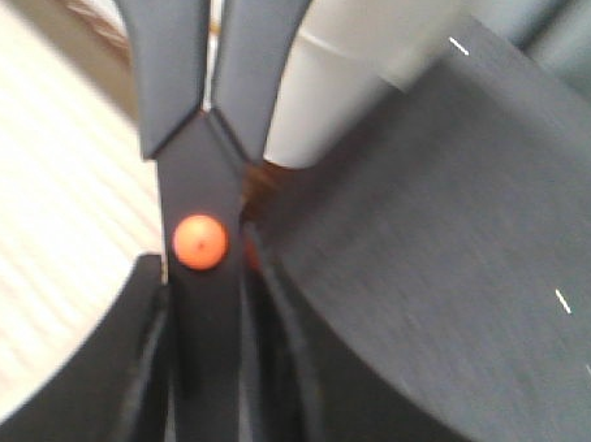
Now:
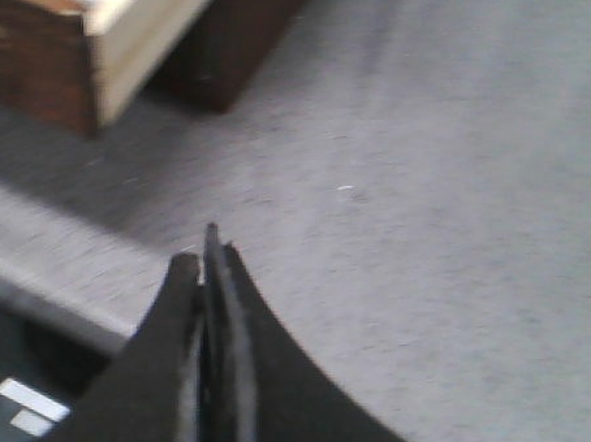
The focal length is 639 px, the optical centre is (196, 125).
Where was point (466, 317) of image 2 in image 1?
out of view
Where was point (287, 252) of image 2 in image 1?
out of view
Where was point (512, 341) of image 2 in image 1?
out of view
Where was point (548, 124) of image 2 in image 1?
out of view
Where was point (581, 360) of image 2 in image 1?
out of view
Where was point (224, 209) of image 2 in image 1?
out of view
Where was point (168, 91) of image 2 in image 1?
hidden
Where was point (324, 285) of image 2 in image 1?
out of view
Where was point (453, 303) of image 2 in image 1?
out of view
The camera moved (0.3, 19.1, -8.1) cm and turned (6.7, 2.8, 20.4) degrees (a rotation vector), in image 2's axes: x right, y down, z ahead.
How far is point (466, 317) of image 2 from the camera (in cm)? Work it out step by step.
Same point in image 1: out of view, so can't triangulate
Estimated depth ≈ 36.4 cm
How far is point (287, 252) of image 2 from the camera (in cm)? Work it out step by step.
Same point in image 1: out of view, so can't triangulate
Estimated depth ≈ 38.9 cm
